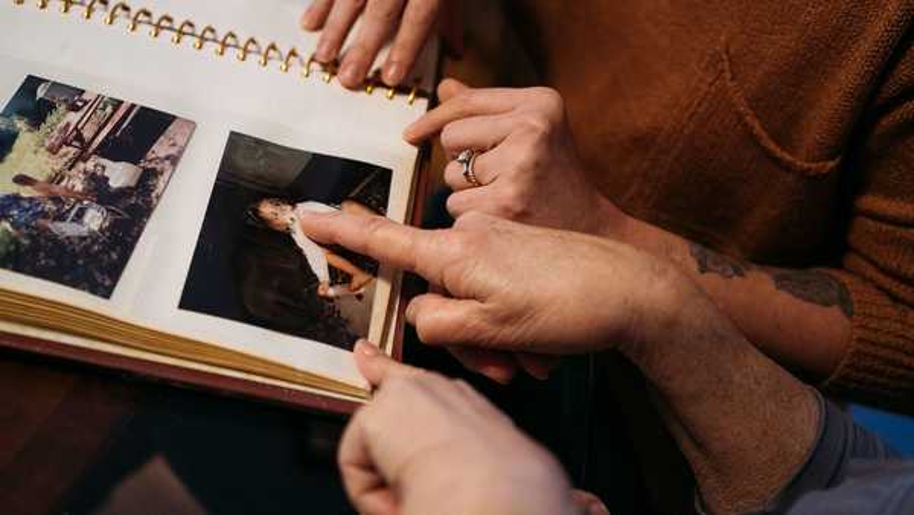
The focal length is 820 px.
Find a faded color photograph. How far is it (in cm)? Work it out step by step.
Position in the image: (278, 249)
Endpoints: (273, 143), (296, 335)
Size in the image = sqrt((296 - 273)**2 + (335 - 143)**2) = 193 px
Actual size ~ 9.0 cm
Distance from the camera = focal length * actual size / size in the image = 820 * 9.0 / 193 = 38.2 cm
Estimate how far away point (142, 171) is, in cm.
38.7
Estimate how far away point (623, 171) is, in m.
0.573
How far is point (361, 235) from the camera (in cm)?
37.6
